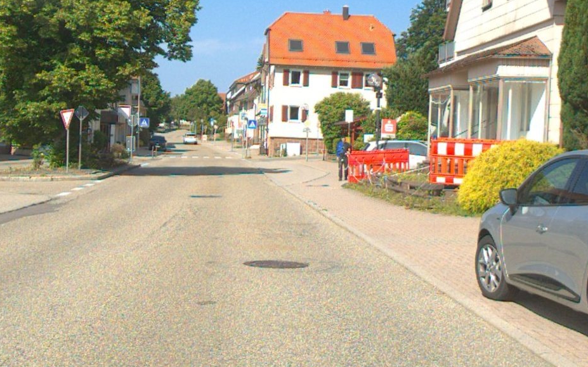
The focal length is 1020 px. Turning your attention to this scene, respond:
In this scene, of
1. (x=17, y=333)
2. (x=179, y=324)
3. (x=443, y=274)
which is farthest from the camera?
(x=443, y=274)

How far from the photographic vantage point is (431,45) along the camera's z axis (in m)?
60.7

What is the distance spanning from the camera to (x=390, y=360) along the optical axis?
7.32 m

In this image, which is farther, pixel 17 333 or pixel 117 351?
pixel 17 333

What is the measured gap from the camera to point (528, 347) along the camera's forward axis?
310 inches

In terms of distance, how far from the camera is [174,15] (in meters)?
41.6

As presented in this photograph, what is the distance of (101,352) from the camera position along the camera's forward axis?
7.46 metres

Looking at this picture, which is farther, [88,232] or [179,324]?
[88,232]

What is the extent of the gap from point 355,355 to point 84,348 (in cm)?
199

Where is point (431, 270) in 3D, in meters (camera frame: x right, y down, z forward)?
(1.59, 0.96, 11.98)

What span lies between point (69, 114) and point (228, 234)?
929 inches

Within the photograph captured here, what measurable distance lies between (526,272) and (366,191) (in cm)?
1952

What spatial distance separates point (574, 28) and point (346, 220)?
19.3 ft

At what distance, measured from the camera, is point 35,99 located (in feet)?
133

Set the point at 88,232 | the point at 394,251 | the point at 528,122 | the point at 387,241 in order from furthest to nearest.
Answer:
1. the point at 528,122
2. the point at 88,232
3. the point at 387,241
4. the point at 394,251

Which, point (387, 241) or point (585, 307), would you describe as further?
point (387, 241)

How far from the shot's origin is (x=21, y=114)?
4102 cm

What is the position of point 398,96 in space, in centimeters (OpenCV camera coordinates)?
(608, -489, 6018)

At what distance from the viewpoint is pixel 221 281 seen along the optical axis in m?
11.1

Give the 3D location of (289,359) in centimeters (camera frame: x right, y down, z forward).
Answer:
(-3, 119, 731)

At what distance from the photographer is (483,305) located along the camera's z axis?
9.65 m

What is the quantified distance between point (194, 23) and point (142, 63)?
3280 millimetres

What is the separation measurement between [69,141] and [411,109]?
78.3ft
